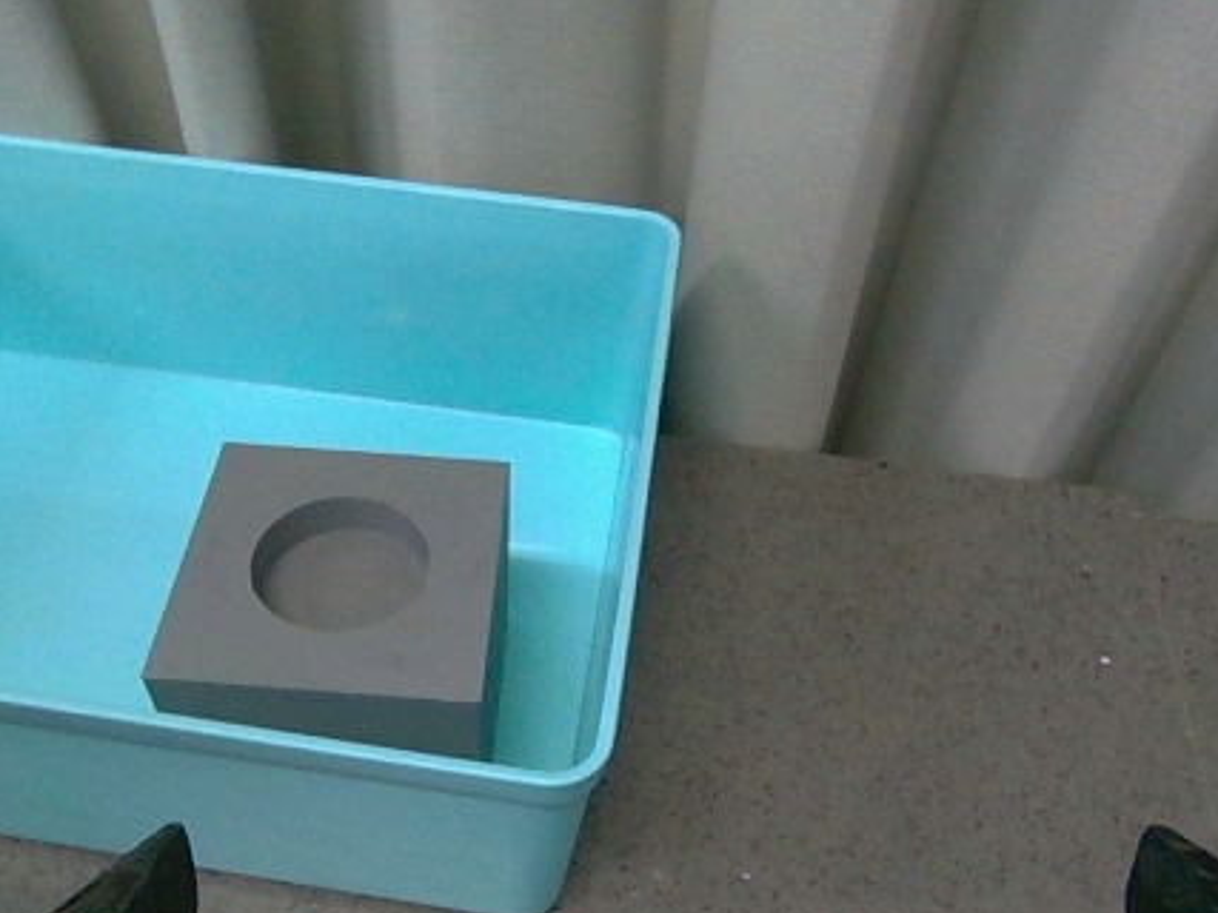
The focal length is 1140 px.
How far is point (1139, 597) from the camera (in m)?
0.435
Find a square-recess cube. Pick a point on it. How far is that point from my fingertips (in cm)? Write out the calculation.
Where the fingertips would meet: pixel (636, 856), depth ≈ 10.0 cm
Square-recess cube: pixel (338, 594), depth ≈ 33.1 cm
Forward = object depth - fingertip depth = 33.1 - 10.0 = 23.1 cm
Right of the fingertips ≈ -6.9 cm
Down from the fingertips ≈ -2.4 cm
Distance = √(forward² + right² + down²) = √(23.1² + (-6.9)² + (-2.4)²) = 24.2 cm
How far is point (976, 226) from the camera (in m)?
0.427
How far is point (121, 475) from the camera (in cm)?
45.3
